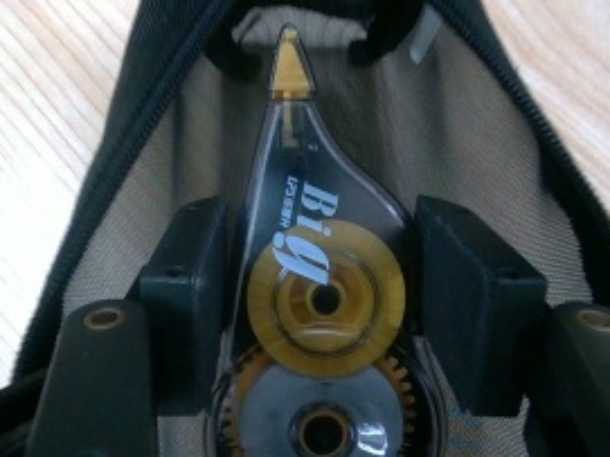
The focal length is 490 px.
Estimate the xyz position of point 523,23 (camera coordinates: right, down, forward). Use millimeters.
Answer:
(75, -71, 171)

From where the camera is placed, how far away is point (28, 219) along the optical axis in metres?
0.150

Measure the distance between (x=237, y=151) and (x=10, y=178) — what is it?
75 mm

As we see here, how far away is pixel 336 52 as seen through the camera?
0.163m

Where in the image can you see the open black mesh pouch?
[133, 149]

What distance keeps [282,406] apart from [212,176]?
85mm

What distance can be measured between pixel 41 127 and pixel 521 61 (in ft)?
0.532

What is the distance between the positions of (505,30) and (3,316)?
7.46 inches

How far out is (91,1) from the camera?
165 millimetres

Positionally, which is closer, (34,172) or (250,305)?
(250,305)

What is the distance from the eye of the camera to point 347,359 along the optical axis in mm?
88

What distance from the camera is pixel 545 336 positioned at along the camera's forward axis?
73 millimetres

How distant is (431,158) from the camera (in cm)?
16.1

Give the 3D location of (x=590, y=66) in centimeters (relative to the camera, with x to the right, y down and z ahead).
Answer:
(9.6, -5.5, 17.0)

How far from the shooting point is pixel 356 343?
8.9cm

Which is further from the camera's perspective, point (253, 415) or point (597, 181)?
point (597, 181)

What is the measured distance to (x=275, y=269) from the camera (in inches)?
3.48
